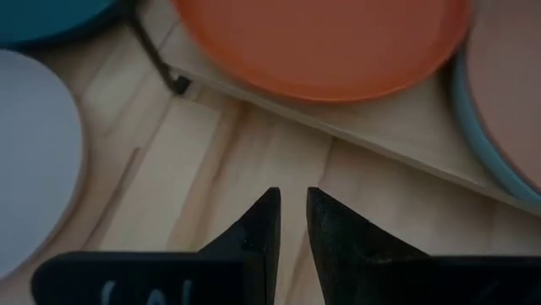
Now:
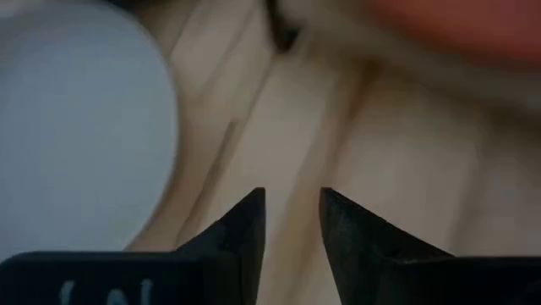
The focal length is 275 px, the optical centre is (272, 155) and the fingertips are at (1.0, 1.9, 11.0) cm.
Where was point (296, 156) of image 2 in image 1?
[188, 174]
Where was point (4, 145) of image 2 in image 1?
out of view
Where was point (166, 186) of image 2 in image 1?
[69, 208]
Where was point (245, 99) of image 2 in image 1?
[147, 130]
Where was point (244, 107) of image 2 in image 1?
[146, 136]
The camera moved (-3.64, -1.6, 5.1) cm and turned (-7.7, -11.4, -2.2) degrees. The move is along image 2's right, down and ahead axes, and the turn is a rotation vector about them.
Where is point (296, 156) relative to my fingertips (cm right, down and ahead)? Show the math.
In image 1: (188, 174)
Lens distortion: small
Corrected for the turn = (188, 174) rotated by (7.7, 11.4, 2.2) degrees = (245, 135)
Shift in x = 245 - 296 = -51 px
Pixels from centre = 245 - 272 = -27 px
Depth = (focal length * move right - pixels from centre * move ahead) / shift = (275 * (-3.64) - (-27) * 5.1) / (-51) = (-1001 - (-137.7)) / (-51) = -863.3 / (-51) = 16.9 cm
Right of the camera = (x - centre x) * depth / focal length = (296 - 272) * 16.9 / 275 = 1.5 cm
Down from the camera = (y - centre y) * depth / focal length = (156 - 155) * 16.9 / 275 = 0.1 cm
Offset = (right, down, depth) - fingertips = (1.5, 0.1, 16.9) - (1.0, 1.9, 11.0) = (0.5, -1.8, 5.9) cm
Between the fingers? no
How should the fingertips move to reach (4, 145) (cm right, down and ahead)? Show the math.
In image 1: out of view, so can't triangulate
Depth: about 18.9 cm
Right of the camera: about -18.7 cm
Down from the camera: about -0.7 cm
Offset = (right, down, depth) - fingertips = (-18.7, -0.7, 18.9) - (1.0, 1.9, 11.0) = (-19.7, -2.6, 7.9) cm
Between the fingers? no
